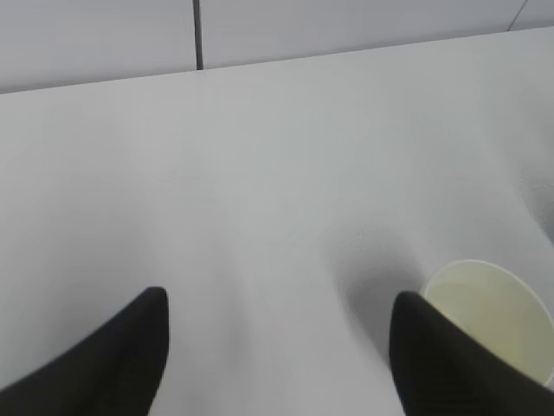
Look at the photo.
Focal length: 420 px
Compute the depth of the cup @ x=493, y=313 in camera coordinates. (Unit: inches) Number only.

10.1

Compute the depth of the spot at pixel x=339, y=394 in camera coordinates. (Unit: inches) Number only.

10.8

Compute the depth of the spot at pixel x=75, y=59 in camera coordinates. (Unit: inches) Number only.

15.2

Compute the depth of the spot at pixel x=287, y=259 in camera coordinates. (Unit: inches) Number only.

12.8

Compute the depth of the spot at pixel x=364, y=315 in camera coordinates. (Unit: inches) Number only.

12.1

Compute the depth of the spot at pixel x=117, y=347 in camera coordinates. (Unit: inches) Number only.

3.3

